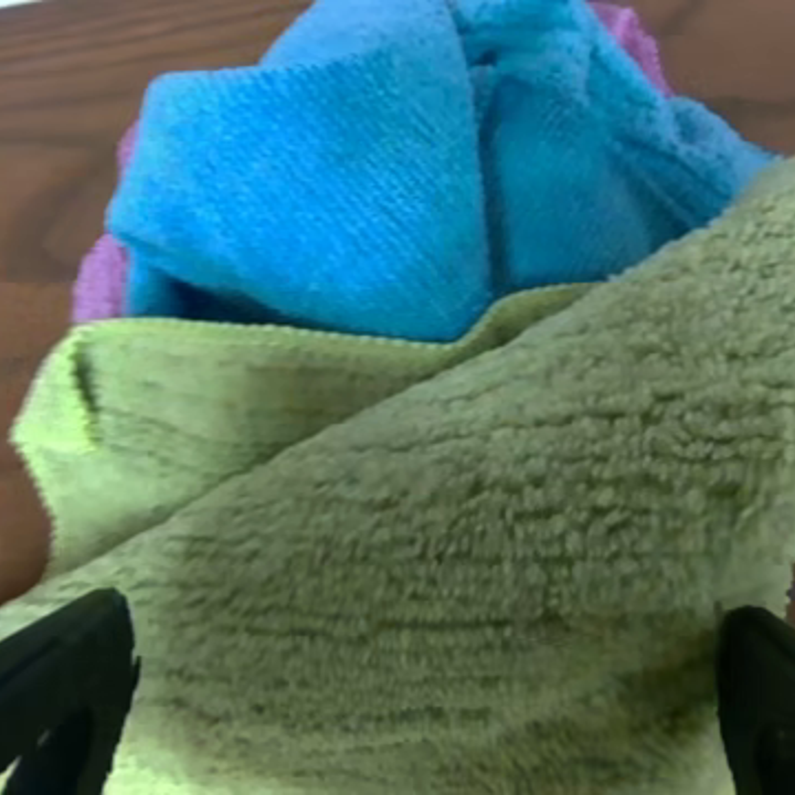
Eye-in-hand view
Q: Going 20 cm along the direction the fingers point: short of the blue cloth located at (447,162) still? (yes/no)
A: no
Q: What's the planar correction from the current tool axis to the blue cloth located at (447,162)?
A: 0.4 cm right, 5.5 cm up
